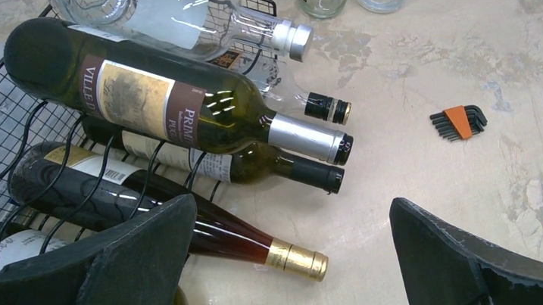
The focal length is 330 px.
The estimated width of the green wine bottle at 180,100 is 68 millimeters.
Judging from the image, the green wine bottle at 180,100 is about 289 millimeters long.
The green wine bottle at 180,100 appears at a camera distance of 249 millimeters.
